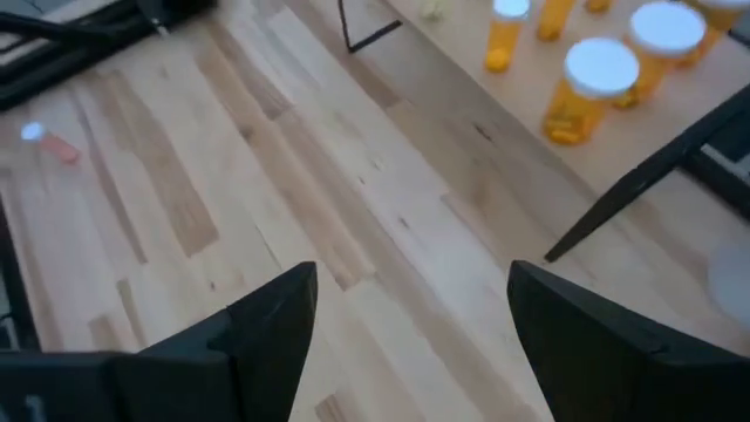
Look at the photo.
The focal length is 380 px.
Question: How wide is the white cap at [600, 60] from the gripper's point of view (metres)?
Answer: Looks like 0.045 m.

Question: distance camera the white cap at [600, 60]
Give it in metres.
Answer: Close to 0.245 m.

